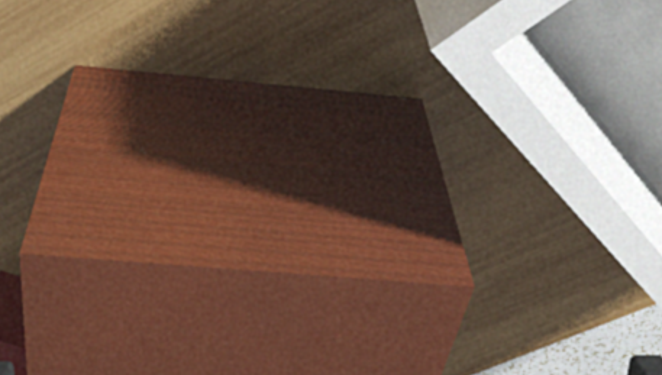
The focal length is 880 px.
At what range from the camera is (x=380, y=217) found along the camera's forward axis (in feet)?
0.587

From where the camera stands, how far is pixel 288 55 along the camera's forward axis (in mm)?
206

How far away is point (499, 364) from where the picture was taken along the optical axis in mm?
284

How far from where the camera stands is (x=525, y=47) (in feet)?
0.580

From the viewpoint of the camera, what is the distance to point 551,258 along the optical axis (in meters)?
0.255

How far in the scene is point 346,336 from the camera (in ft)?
0.572

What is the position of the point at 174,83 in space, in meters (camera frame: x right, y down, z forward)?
(-0.037, -0.024, 0.204)

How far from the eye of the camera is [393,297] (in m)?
0.168

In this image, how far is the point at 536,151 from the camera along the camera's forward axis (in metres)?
0.149

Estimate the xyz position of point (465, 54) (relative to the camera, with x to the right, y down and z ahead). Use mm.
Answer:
(21, -20, 136)
